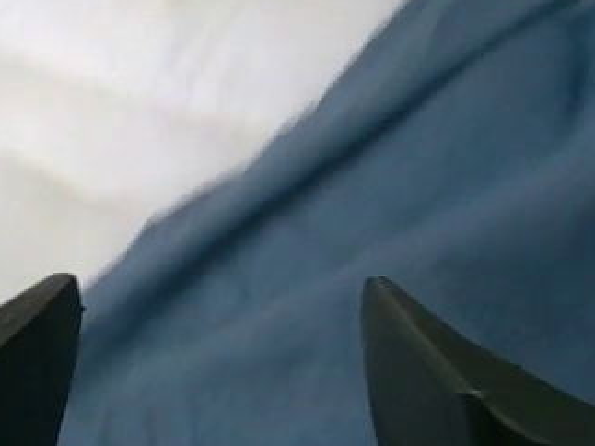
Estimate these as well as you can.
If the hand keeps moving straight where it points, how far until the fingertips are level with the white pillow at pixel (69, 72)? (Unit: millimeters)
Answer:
352 millimeters
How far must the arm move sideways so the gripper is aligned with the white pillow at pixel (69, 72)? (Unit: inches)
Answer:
left by 5.3 inches
